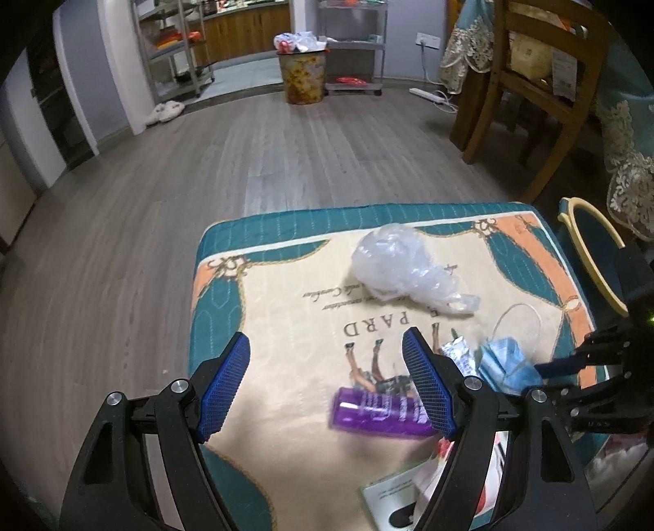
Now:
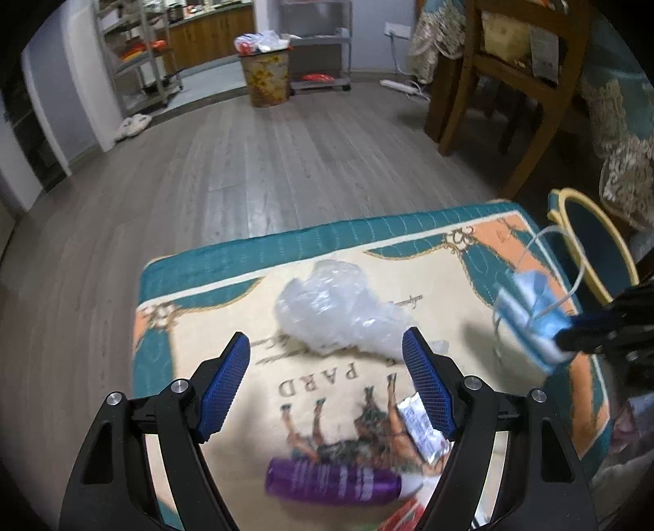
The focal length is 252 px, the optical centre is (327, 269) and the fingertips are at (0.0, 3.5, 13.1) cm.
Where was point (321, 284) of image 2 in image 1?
[391, 238]
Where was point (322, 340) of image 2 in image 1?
[387, 286]
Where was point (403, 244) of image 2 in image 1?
[442, 225]
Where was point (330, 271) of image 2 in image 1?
[396, 230]
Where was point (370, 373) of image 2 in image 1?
[418, 320]
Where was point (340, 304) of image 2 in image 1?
[405, 254]
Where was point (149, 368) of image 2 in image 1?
[214, 313]
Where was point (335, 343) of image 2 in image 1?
[396, 290]
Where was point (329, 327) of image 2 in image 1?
[394, 274]
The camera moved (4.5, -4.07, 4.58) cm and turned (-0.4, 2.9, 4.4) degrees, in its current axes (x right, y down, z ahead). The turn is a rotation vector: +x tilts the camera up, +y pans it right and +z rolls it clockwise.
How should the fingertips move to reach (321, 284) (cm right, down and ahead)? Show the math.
In image 1: (391, 238)
Lens distortion: small
Without the rotation = (391, 238) rotated by (0.4, -2.9, -4.4) degrees = (375, 232)
Shift in x = 375 − 321 = 54 px
Pixels from centre = 375 − 327 = 48 px
Depth = (focal length × move right − pixels from centre × move ahead) ÷ shift = (252 × 4.5 − 48 × 4.58) ÷ 54 = (1134 − 219.84) ÷ 54 = 914.16 ÷ 54 = 16.9 cm
Right of the camera = (x − centre x) × depth ÷ focal length = (321 − 327) × 16.9 ÷ 252 = -0.4 cm
Down from the camera = (y − centre y) × depth ÷ focal length = (284 − 269) × 16.9 ÷ 252 = 1.0 cm
From the fingertips = (right, down, depth) − fingertips = (-0.4, 1.0, 16.9) − (0.0, 3.5, 13.1) = (-0.4, -2.5, 3.8) cm
Between the fingers? no
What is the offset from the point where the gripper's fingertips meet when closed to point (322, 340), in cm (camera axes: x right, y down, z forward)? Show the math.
In image 1: (387, 286)
Lens distortion: small
Without the rotation = (387, 286) rotated by (0.4, -2.9, -4.4) degrees = (375, 280)
Shift in y = 280 − 340 = -60 px
Pixels from centre = 280 − 269 = 11 px
Depth = (focal length × move down − pixels from centre × move ahead) ÷ shift = (252 × (-4.07) − 11 × 4.58) ÷ (-60) = (-1025.64 − 50.38) ÷ (-60) = -1076.02 ÷ (-60) = 17.9 cm
Right of the camera = (x − centre x) × depth ÷ focal length = (322 − 327) × 17.9 ÷ 252 = -0.4 cm
Down from the camera = (y − centre y) × depth ÷ focal length = (340 − 269) × 17.9 ÷ 252 = 5.0 cm
From the fingertips = (right, down, depth) − fingertips = (-0.4, 5.0, 17.9) − (0.0, 3.5, 13.1) = (-0.4, 1.5, 4.8) cm
Between the fingers? no
